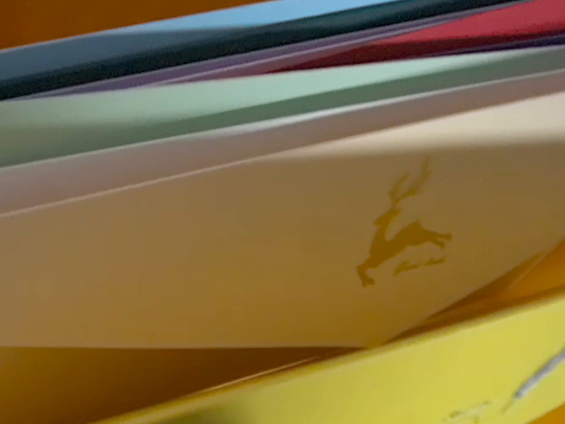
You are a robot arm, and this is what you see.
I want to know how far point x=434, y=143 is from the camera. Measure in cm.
13 centimetres
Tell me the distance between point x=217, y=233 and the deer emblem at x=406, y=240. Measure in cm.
5 centimetres
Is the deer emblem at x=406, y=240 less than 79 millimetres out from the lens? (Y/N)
N
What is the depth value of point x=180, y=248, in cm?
11 centimetres
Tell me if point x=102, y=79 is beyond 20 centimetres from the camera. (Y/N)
N
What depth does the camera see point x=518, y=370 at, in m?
0.13 metres
